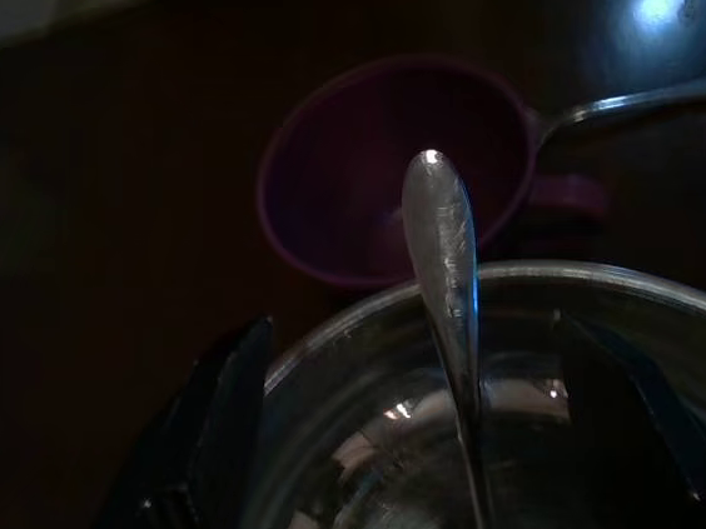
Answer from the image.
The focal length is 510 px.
The spot at 69,319 nearer to the lens than the handle near 445,254? (Y/N)
N
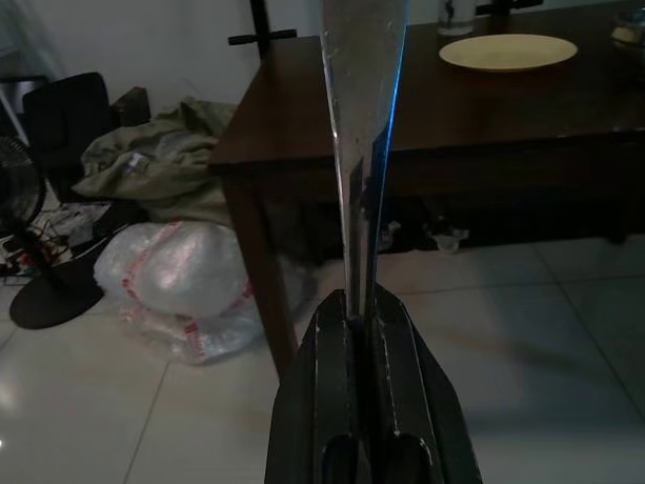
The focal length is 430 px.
The spot at 410,146 nearer to the lens than the flat silver table knife near 362,120? (Y/N)
N
